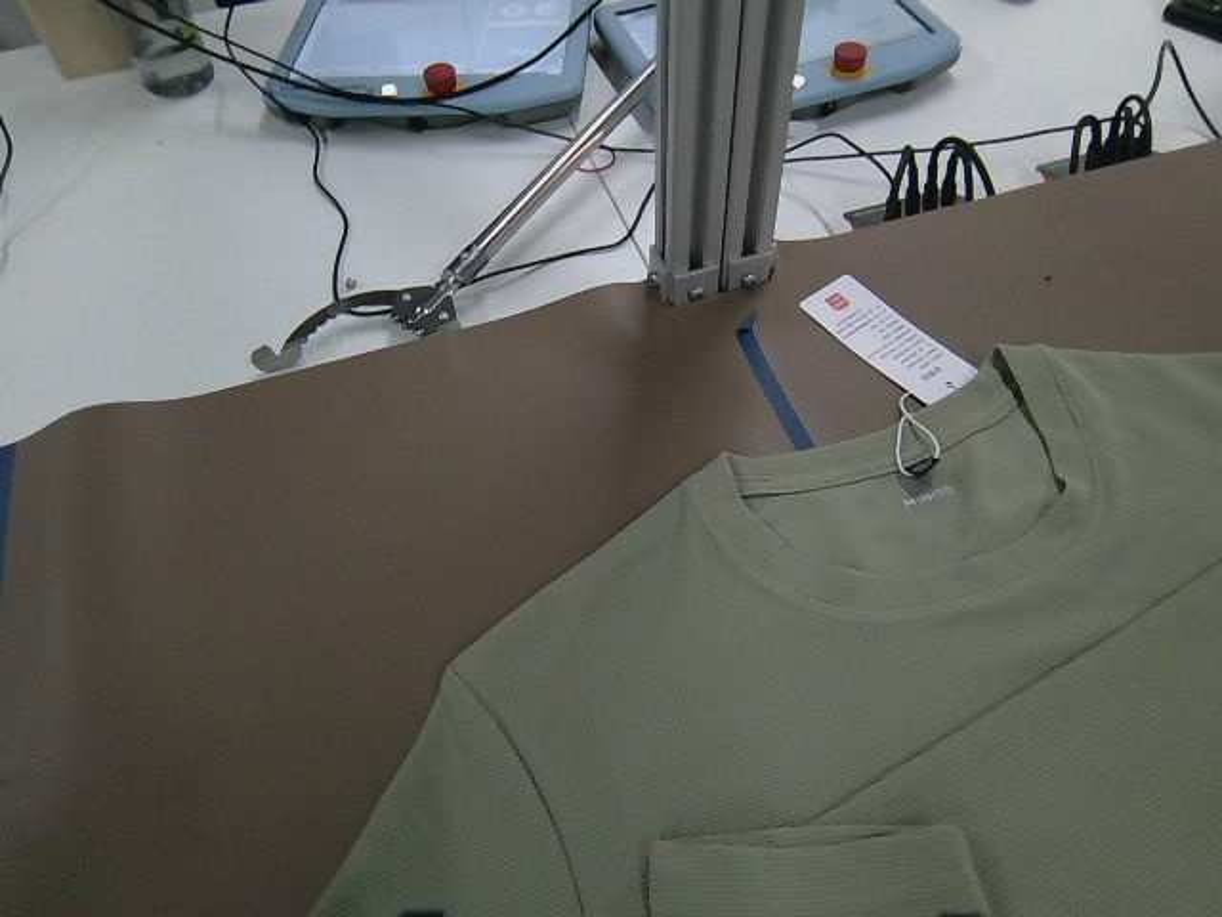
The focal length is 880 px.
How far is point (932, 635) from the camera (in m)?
0.385
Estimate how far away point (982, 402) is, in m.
0.460
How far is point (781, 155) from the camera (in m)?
0.452
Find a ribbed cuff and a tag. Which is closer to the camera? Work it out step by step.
Ribbed cuff: pixel (837, 870), depth ≈ 33.0 cm
Tag: pixel (860, 319), depth ≈ 50.1 cm
Compare the depths: 33.0 < 50.1
Closer to the camera: ribbed cuff
